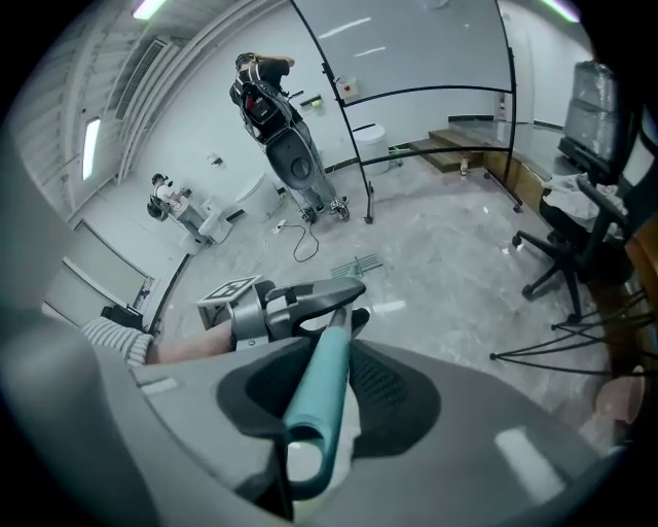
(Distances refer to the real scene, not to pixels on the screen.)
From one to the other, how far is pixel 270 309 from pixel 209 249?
337.4cm

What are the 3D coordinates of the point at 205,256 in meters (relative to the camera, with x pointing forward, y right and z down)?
(2.486, -2.373, -0.099)

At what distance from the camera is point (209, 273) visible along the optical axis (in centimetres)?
199.1

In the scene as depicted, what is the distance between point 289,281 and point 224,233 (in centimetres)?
212.6

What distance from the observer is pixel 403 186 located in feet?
4.531

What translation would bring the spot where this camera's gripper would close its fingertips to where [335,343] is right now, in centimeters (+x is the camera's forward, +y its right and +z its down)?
(0.1, 1.1, 0.7)

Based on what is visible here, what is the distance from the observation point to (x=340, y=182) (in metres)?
1.925

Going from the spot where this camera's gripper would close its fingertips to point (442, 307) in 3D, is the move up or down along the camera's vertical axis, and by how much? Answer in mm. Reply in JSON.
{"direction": "down", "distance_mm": 179}

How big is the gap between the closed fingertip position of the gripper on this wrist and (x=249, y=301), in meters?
0.089

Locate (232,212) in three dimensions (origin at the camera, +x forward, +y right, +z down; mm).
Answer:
(2862, -2033, -1034)

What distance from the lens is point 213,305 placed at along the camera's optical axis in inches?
6.14

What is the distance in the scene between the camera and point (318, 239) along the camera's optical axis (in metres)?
1.388

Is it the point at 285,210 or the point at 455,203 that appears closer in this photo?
the point at 455,203

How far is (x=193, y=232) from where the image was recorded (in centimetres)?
243.6

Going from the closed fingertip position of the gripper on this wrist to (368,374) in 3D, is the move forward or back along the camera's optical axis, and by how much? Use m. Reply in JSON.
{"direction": "back", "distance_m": 0.026}

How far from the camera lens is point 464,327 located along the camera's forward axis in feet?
1.900

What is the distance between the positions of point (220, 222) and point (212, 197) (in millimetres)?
511

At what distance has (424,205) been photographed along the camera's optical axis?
1.134m

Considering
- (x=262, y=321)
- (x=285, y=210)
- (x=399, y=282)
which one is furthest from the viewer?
(x=285, y=210)

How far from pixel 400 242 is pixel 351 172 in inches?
60.18

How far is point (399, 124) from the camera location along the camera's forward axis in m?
1.653

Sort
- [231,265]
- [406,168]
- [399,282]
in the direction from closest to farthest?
[399,282] < [406,168] < [231,265]

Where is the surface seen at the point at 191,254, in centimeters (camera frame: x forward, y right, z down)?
(288.2, -318.6, -16.8)

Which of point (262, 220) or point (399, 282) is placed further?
point (262, 220)

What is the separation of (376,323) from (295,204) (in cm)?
184.2

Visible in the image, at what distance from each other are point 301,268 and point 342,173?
5.398ft
